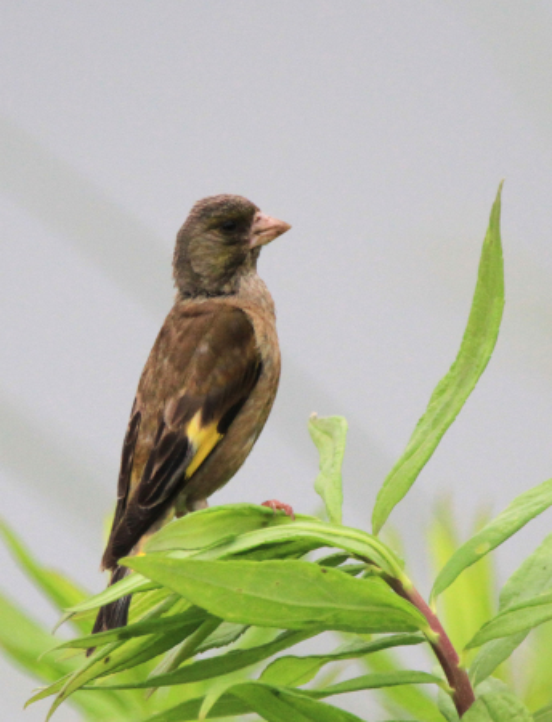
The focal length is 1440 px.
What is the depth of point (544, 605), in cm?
28.5
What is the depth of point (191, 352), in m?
0.44
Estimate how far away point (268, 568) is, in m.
0.27
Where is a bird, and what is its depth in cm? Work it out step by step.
Position in the image: (198, 384)
Endpoints: (89, 653), (252, 204)
Size in pixels = √((252 − 89)² + (653 − 204)²) = 478 px
Real size ≈ 14.6 cm
Distance = focal length × real size / size in pixels = 1440 × 14.6 / 478 = 44.0 cm
